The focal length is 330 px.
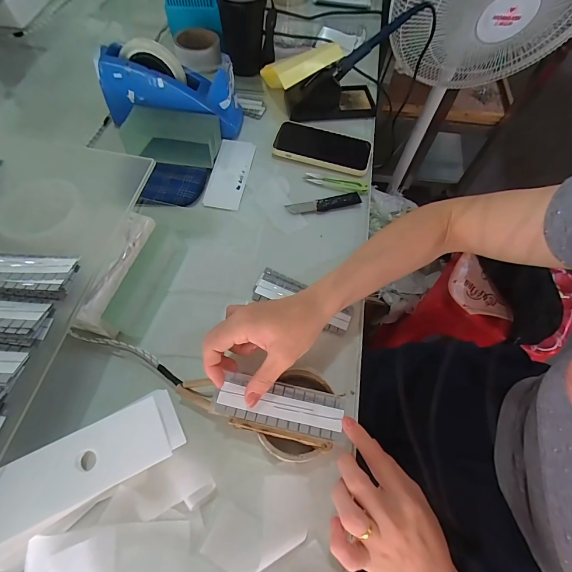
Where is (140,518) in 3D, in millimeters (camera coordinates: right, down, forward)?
(-134, 214, 305)

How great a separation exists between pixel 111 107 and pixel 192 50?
0.204 m

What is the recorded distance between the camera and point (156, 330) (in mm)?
396

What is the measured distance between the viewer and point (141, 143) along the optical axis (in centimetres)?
49.9

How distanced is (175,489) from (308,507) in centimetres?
12.9

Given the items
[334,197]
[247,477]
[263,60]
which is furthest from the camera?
[263,60]

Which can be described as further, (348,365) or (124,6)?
(124,6)

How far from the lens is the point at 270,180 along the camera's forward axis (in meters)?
0.531

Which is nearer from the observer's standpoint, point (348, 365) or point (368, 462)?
point (368, 462)

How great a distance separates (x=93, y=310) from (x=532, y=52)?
1035 mm

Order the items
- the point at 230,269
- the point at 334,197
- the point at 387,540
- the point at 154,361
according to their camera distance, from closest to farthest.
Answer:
the point at 387,540 < the point at 154,361 < the point at 230,269 < the point at 334,197

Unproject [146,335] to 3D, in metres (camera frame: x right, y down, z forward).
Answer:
(-0.165, 0.058, 0.392)

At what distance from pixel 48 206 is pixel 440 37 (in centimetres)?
83.0

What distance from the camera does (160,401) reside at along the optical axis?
12.30 inches

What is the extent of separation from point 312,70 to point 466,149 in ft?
3.249

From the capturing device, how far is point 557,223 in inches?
10.62

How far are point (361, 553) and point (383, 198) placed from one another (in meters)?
0.990

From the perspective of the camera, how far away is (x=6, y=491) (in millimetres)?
257

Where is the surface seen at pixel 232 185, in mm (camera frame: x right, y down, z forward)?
(-84, -157, 520)

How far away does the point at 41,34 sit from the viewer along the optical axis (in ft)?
2.238

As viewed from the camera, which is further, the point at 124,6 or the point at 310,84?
the point at 124,6

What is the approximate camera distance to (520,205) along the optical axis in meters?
0.324

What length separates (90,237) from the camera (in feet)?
1.233
